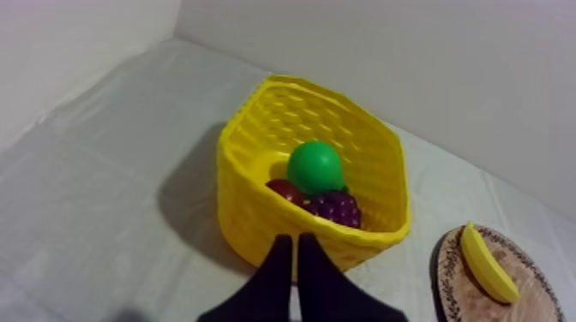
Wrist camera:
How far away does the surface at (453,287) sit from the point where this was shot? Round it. Around 33 cm.
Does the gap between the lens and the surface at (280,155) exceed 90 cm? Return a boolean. False
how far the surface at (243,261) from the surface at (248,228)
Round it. Around 5 cm.
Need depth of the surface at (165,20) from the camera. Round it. Around 56 cm.
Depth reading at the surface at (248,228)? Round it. Around 27 cm.
